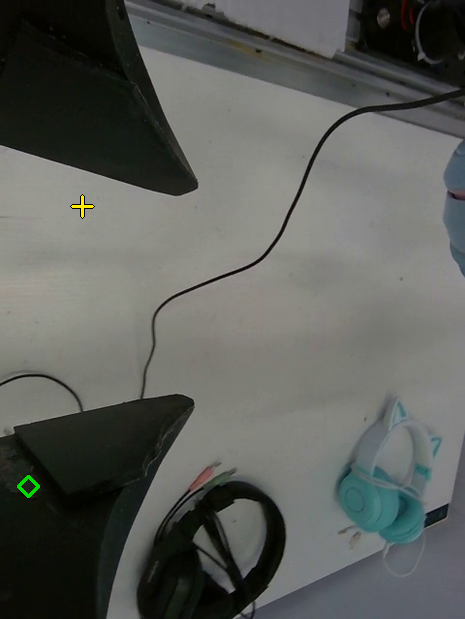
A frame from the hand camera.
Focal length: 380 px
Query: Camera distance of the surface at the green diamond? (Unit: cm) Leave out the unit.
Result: 7.8
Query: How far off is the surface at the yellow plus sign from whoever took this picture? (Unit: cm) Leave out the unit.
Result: 33.7
